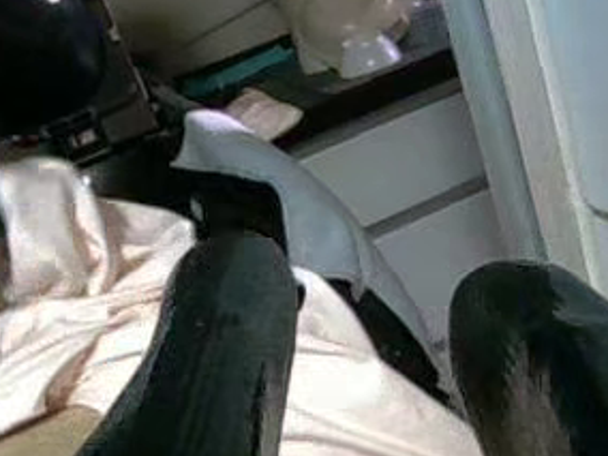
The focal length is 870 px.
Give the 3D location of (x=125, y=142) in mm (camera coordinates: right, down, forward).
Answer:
(-154, -74, 739)

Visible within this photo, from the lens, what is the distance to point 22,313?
1.358ft

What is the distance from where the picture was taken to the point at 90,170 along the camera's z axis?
0.738m

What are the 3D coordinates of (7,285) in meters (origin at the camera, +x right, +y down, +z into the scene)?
(-0.145, 0.028, 0.420)

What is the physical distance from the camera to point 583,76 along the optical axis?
0.336 metres

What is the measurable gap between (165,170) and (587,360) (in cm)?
63.8

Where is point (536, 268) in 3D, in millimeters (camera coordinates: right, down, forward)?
(26, 5, 97)

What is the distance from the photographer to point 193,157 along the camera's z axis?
62.2 cm

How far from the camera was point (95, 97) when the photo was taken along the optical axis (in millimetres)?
730

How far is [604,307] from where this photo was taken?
85 mm

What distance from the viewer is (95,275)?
1.408 ft

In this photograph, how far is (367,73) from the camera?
42.07 inches

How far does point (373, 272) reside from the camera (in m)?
0.473

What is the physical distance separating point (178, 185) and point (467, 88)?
30.5 centimetres

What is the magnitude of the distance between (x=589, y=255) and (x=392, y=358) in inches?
5.07

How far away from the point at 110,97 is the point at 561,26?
47.8cm

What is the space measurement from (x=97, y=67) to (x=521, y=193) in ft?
1.453
